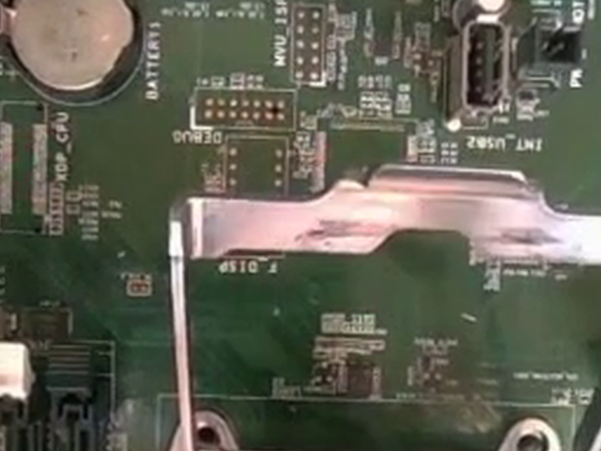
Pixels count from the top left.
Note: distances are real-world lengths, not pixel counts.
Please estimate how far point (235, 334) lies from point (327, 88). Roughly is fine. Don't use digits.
two inches

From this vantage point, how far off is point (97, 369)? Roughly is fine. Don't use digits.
six inches

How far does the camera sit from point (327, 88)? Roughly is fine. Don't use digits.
six inches

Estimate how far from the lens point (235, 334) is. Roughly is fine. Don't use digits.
six inches

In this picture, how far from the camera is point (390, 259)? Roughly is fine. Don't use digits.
six inches

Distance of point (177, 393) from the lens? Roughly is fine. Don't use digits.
six inches

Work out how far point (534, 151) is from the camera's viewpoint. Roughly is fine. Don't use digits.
six inches

